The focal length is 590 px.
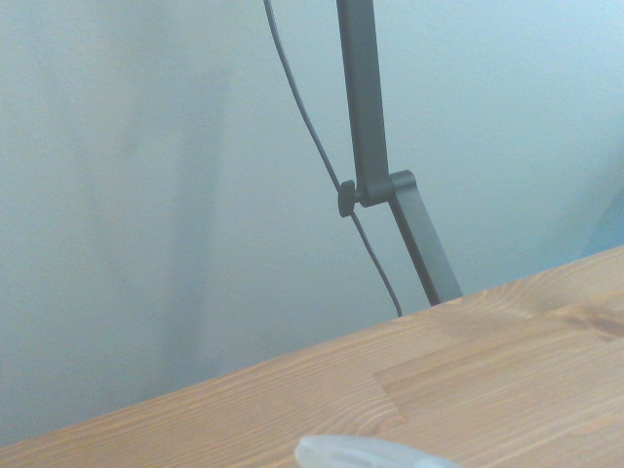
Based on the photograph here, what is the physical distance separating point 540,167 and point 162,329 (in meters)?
0.585

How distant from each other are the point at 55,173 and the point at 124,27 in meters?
0.156

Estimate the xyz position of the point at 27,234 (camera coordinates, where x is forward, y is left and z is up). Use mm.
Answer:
(601, 284, 7)

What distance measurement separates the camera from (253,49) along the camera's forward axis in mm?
605

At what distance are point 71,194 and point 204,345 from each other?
0.268 metres

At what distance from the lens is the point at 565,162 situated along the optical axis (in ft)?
2.937

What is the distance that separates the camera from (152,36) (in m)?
0.560

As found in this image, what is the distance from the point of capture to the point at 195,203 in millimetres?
664

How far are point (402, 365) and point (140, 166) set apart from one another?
36.8cm

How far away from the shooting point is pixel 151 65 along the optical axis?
0.572 metres

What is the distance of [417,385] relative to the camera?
36.8 centimetres

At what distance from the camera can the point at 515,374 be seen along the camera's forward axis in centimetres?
37.4

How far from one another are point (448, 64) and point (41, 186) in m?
0.480

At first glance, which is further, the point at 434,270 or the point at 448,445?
the point at 434,270

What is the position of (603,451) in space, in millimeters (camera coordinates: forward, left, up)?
(322, -159, -114)

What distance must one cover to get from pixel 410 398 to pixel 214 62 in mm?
394

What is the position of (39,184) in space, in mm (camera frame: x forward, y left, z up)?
(582, 264, 55)

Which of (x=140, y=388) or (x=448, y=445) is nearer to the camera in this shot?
(x=448, y=445)

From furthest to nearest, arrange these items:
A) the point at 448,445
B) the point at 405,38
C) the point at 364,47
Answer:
the point at 405,38, the point at 364,47, the point at 448,445

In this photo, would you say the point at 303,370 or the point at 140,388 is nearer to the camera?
the point at 303,370

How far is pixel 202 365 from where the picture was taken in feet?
2.565

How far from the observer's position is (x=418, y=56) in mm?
696

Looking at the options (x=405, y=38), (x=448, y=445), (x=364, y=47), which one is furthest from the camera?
(x=405, y=38)
